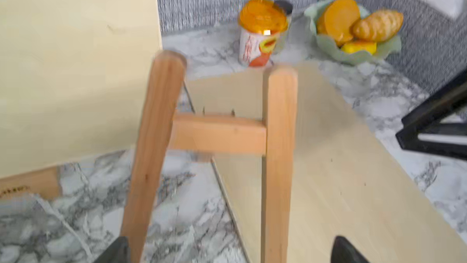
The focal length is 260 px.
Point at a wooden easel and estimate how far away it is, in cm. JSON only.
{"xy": [206, 134], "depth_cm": 16.1}
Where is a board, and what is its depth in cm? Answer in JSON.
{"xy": [355, 197], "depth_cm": 38.1}
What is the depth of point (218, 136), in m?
0.163
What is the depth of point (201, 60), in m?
0.538
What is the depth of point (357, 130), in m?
0.469
